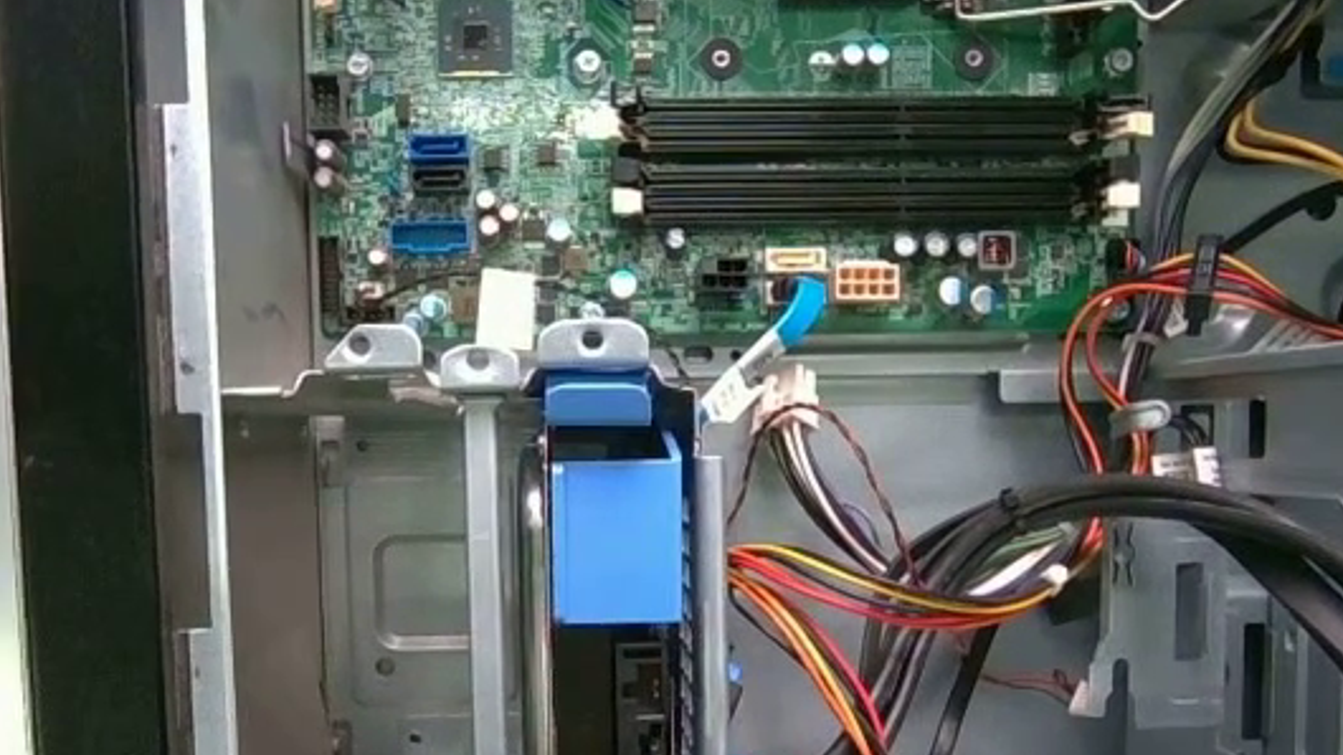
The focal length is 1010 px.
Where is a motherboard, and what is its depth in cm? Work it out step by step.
Pixel: (647, 100)
Edge pixels: (310, 111), (1133, 111)
Size in the image = 1133 - 310 = 823 px
Real size ~ 23.5 cm
Depth = focal length * real size / size in the image = 1010 * 23.5 / 823 = 28.8 cm
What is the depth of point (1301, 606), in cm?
21.1
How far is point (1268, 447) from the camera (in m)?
0.248
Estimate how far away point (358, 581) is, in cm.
31.5
